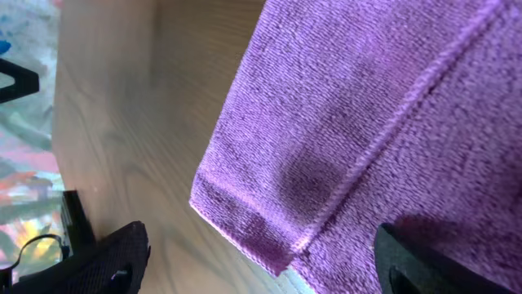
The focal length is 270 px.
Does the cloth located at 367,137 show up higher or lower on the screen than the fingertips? The cloth located at 367,137 is higher in the picture.
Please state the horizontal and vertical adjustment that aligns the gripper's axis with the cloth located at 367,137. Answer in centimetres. The gripper should go 4.2 centimetres right and 3.2 centimetres up.
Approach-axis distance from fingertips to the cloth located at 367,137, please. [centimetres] 2.1 centimetres.
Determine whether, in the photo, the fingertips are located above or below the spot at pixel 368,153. In the photo, the fingertips are below the spot at pixel 368,153.
